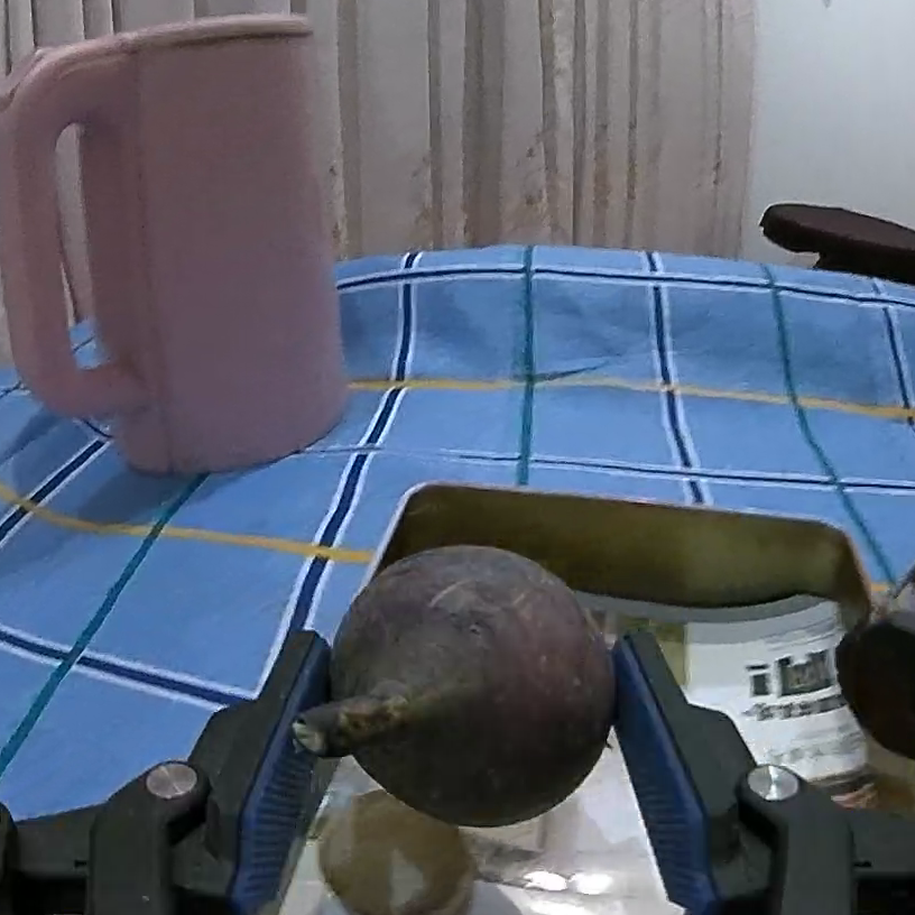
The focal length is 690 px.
If a robot asked for the item further right, in the camera's view, chose wrongly, which did it take, the pink jug or the dark purple round fruit @ 473,677?
Answer: The pink jug.
With equal real widths, which would appear narrower in the image: the pink jug or the dark purple round fruit @ 473,677?
Answer: The pink jug.
If the dark purple round fruit @ 473,677 and the pink jug swapped places, on which side of the dark purple round fruit @ 473,677 would the pink jug then be in the image, left or right?
Answer: Right.
Dragging both straight at the camera, does the dark purple round fruit @ 473,677 reach it before the pink jug?
Answer: Yes.
If both sat the same distance from one lamp, which of the pink jug or the dark purple round fruit @ 473,677 would cast the smaller shadow?
Answer: The dark purple round fruit.
If you pan a magnifier downward starting at the photo's top edge, which of the pink jug or the dark purple round fruit @ 473,677 does it pass over first?
Answer: The pink jug.
